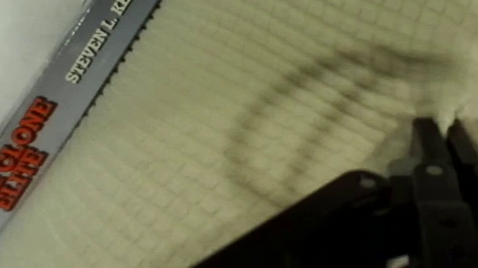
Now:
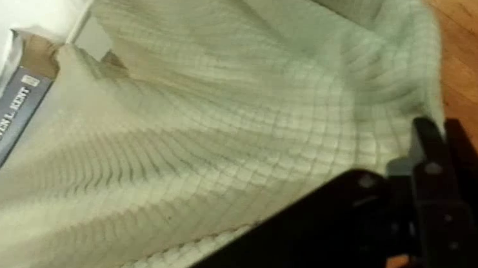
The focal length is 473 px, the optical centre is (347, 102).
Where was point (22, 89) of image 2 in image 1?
out of view
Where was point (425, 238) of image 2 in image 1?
on the gripper
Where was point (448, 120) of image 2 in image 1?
on the gripper
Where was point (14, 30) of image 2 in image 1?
out of view
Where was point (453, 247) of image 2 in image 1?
on the gripper
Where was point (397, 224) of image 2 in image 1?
on the gripper
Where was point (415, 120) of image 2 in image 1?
on the gripper
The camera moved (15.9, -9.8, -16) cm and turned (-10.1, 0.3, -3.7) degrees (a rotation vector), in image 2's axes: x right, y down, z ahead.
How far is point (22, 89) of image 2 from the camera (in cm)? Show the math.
In image 1: out of view, so can't triangulate
Depth ≈ 38.2 cm
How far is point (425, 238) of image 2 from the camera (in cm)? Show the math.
In image 1: it moves with the camera, so can't triangulate
Depth ≈ 9.3 cm
